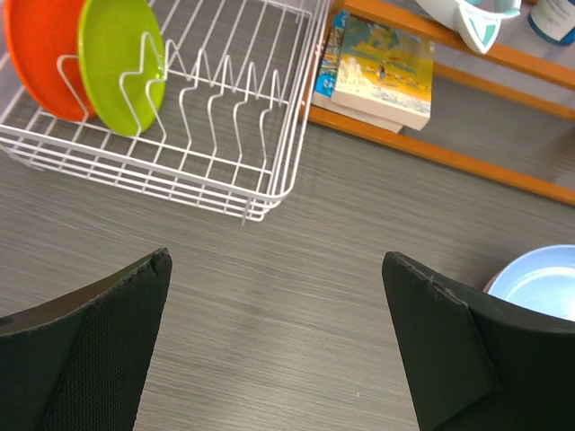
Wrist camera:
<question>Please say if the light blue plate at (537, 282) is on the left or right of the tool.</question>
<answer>I'm going with right.</answer>
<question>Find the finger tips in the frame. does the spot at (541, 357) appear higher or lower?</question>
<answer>In the frame, the spot at (541, 357) appears lower than the finger tips.</answer>
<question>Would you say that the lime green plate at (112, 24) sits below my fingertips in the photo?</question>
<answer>No.</answer>
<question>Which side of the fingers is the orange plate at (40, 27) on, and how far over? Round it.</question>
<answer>About 23 cm left, I think.</answer>
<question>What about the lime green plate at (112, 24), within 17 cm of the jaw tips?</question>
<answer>No</answer>
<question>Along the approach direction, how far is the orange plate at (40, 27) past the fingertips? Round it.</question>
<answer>Approx. 27 cm.</answer>
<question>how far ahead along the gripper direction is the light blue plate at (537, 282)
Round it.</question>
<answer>About 13 cm, forward only.</answer>
